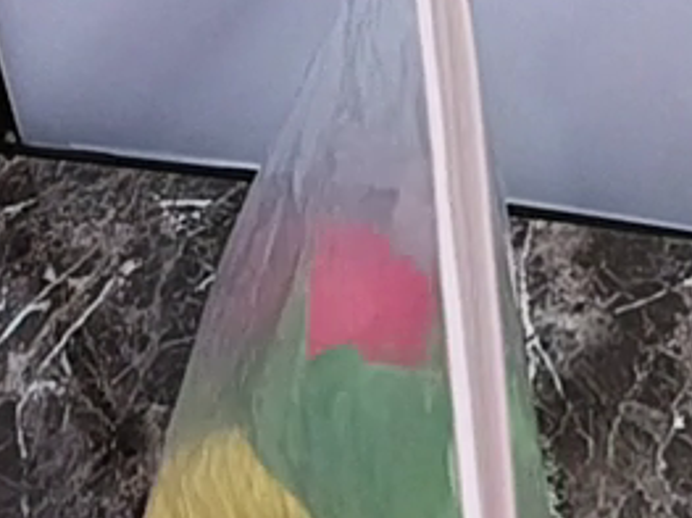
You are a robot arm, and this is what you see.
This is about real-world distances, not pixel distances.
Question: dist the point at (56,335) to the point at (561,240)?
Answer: ~332 millimeters

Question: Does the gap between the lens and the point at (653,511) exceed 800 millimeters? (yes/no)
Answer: No

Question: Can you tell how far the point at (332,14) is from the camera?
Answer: ~635 millimeters

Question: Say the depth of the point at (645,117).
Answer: ~613 millimeters

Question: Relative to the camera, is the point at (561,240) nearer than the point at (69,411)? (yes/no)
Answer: No

